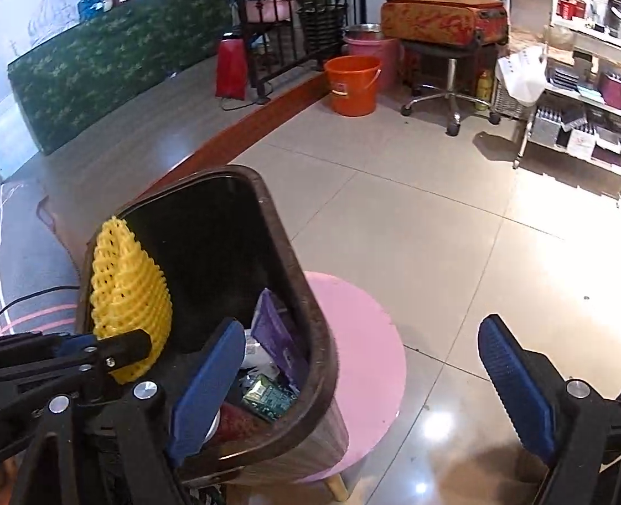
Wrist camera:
> From this vantage point, how far off is the surface at (164, 155)? [m]
1.38 m
> Let me check the distance from the surface at (164, 155) to the surface at (164, 87). [m]
1.15 m
> Report the depth value at the surface at (309, 39). [m]
1.75 m
> Tell me the distance from the viewpoint to the surface at (537, 74). [m]
0.87 m
